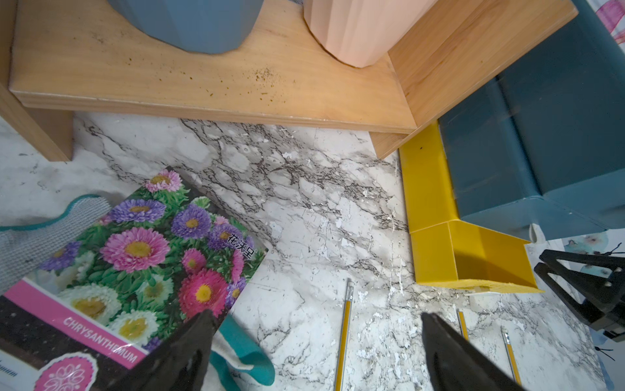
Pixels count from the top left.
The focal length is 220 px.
Seen from the camera, the flower seed packet at <135, 256> lies at a depth of sixteen centimetres.
Measured in 3D, the distance from the flower seed packet at <135, 256> to the spot at <529, 333> is fifty-six centimetres.
Between the spot at <471, 373> and the spot at <529, 333>, the one that comes first in depth is the spot at <471, 373>.
The depth of the spot at <551, 56> is twenty-one centimetres.
In camera coordinates, the spot at <460, 149> has a depth of twenty-seven centimetres.
